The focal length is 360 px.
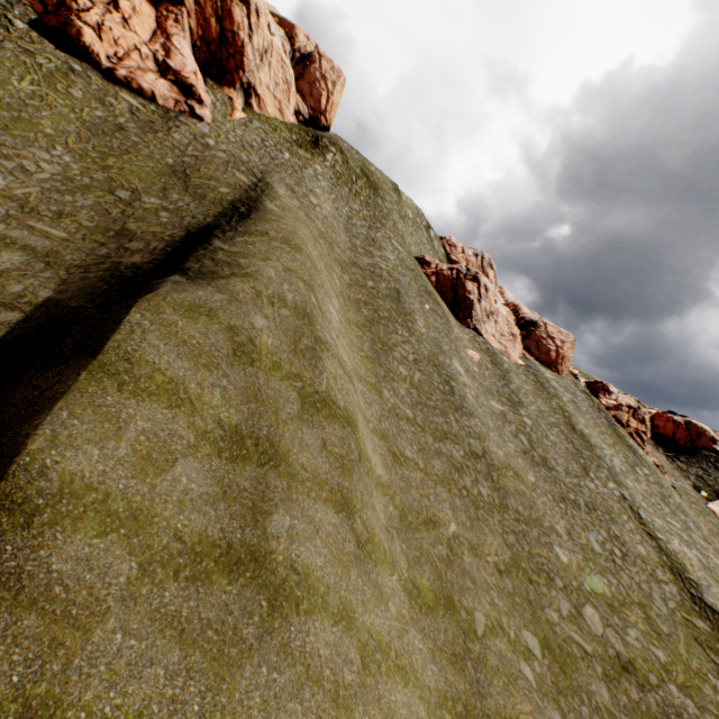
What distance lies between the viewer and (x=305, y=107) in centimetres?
4853

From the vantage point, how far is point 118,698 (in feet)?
20.7

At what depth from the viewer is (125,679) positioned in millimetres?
6527

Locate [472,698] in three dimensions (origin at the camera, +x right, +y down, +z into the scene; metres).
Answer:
(4.05, 12.14, 12.88)

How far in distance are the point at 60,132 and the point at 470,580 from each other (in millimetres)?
35439

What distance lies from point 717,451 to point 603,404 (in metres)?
19.8

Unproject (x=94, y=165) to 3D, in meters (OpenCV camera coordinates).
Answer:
(-16.85, -12.34, 22.89)

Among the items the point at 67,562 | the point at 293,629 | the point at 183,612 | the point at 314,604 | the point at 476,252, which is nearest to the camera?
the point at 67,562

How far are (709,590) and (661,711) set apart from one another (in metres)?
13.0

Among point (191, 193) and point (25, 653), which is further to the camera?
point (191, 193)

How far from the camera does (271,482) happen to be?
10992 millimetres

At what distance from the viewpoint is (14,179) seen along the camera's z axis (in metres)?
19.2

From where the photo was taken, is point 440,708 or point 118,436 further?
point 440,708

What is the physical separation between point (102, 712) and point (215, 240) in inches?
701

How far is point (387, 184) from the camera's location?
5516 cm

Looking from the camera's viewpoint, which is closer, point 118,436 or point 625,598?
point 118,436

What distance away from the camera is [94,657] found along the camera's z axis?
649 centimetres

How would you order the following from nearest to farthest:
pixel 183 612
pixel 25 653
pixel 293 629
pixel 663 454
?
1. pixel 25 653
2. pixel 183 612
3. pixel 293 629
4. pixel 663 454

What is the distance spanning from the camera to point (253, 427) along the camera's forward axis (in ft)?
39.0

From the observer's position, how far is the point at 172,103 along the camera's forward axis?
32531mm

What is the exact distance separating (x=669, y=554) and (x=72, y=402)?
1487 inches

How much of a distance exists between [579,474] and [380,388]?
2041 centimetres

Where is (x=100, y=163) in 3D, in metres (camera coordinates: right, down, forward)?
(-16.80, -12.72, 23.33)
